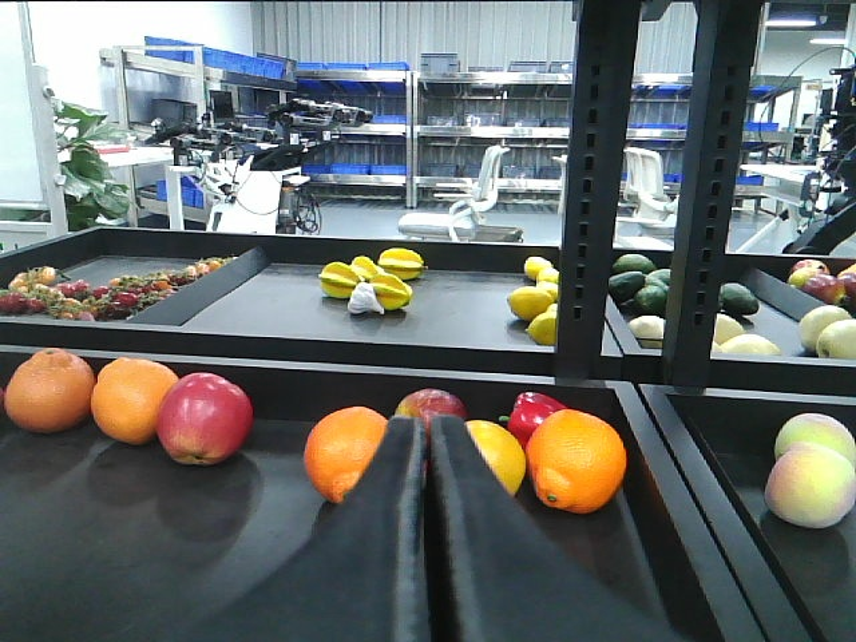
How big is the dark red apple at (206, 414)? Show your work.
Actual size ≈ 9.4 cm
Endpoints: (182, 463), (224, 379)
Size in pixels = √((224 − 182)² + (463 − 379)²) = 94 px
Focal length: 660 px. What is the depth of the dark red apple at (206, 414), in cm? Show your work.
Depth = focal length × actual size / size in pixels = 660 × 9.4 / 94 = 66.0 cm
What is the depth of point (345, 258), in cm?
157.1
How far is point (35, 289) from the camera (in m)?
1.23
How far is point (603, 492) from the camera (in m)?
0.61
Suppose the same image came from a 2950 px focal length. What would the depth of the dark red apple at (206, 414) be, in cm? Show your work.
Depth = focal length × actual size / size in pixels = 2950 × 9.4 / 94 = 295.0 cm
